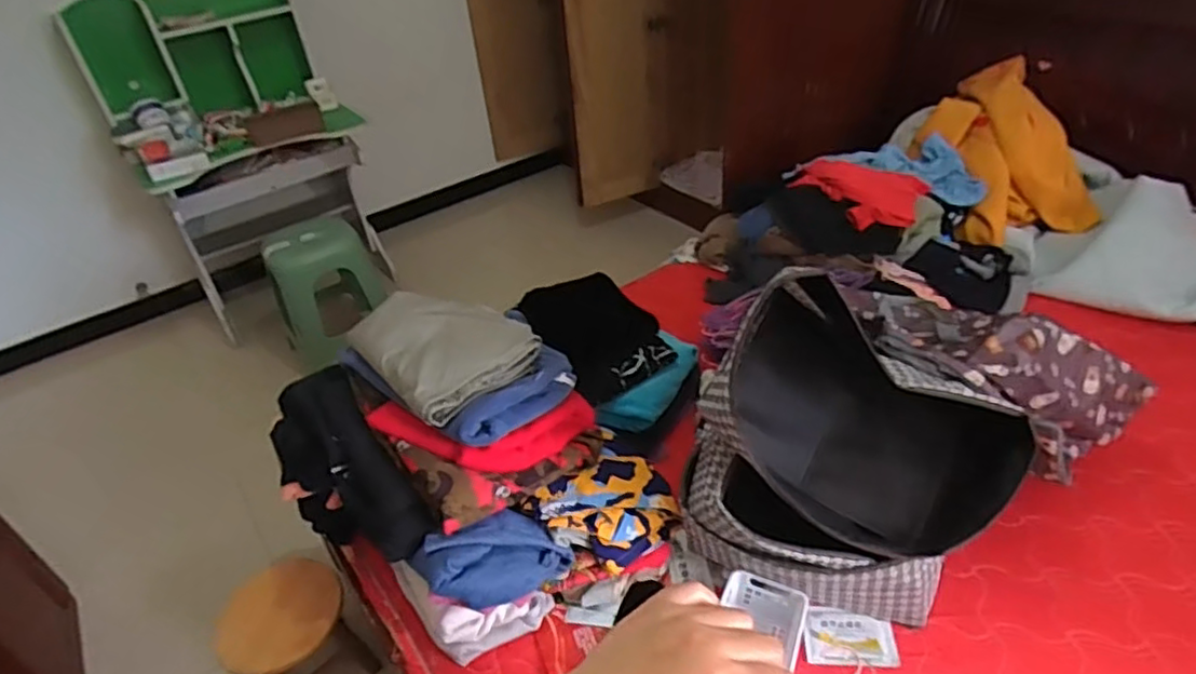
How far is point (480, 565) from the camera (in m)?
1.102
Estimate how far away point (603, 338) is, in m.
1.442
